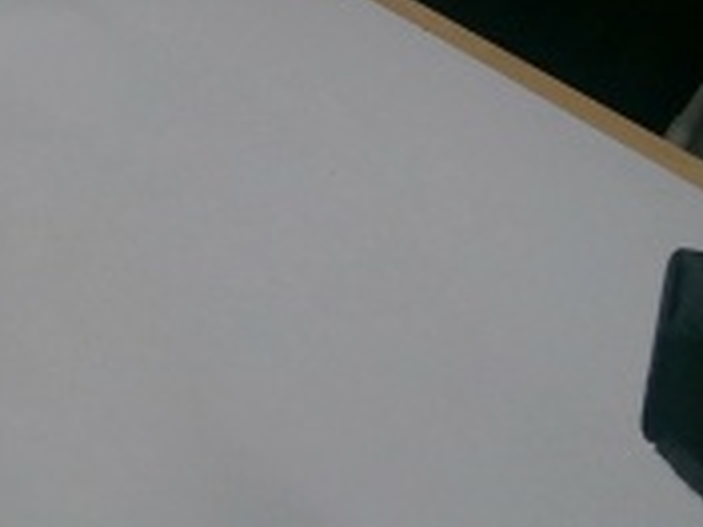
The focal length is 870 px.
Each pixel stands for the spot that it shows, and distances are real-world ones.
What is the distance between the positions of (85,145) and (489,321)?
14.8 centimetres

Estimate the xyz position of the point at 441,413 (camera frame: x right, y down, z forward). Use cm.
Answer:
(2.4, 4.2, 25.2)

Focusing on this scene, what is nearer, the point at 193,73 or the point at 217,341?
the point at 217,341

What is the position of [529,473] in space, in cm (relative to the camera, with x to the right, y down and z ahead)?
(4.7, 5.7, 24.7)

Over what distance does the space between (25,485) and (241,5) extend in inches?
12.14

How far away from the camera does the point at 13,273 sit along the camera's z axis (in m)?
0.23

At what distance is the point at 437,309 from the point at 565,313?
54 millimetres

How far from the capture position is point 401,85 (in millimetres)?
425

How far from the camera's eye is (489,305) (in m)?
0.30

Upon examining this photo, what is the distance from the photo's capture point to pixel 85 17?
1.187 feet

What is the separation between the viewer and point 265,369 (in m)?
0.24

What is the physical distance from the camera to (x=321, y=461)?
8.68 inches

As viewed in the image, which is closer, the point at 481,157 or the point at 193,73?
the point at 193,73

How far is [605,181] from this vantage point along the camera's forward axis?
41.8cm

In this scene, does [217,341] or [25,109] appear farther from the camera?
[25,109]

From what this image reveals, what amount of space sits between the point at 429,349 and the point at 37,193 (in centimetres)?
13.0

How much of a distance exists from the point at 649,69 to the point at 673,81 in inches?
2.34

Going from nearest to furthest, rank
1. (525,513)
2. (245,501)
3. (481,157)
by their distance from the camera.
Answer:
(245,501) < (525,513) < (481,157)

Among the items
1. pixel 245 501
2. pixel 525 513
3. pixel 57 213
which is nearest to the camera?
pixel 245 501

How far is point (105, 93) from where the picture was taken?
319mm

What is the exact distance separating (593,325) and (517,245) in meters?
0.04

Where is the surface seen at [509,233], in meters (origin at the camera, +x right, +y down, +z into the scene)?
(0.059, -0.012, 0.347)

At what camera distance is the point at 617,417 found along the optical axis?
11.10 inches
